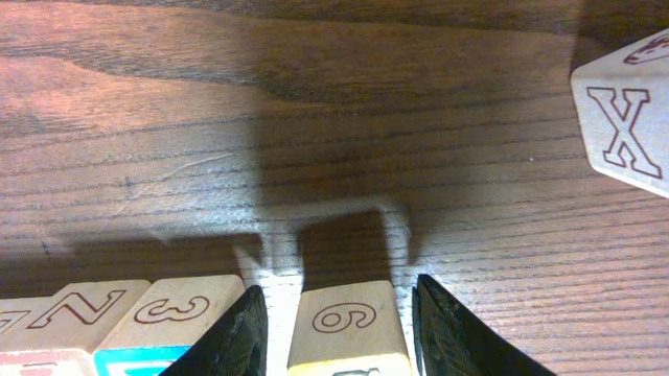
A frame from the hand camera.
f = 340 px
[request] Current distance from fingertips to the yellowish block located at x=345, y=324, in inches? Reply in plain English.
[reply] Straight-line range from the fingertips to the yellowish block located at x=345, y=324: 0.3 inches.
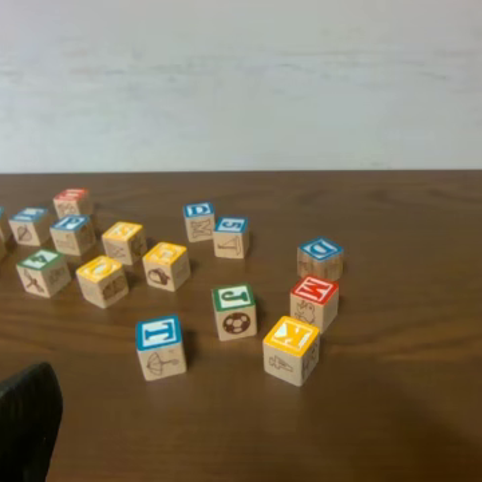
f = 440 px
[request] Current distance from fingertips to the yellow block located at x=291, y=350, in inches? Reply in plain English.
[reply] Straight-line range from the fingertips to the yellow block located at x=291, y=350: 7.8 inches.
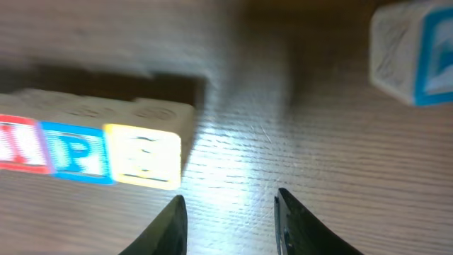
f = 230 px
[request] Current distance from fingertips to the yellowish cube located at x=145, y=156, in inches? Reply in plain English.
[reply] Straight-line range from the fingertips to the yellowish cube located at x=145, y=156: 1.6 inches.
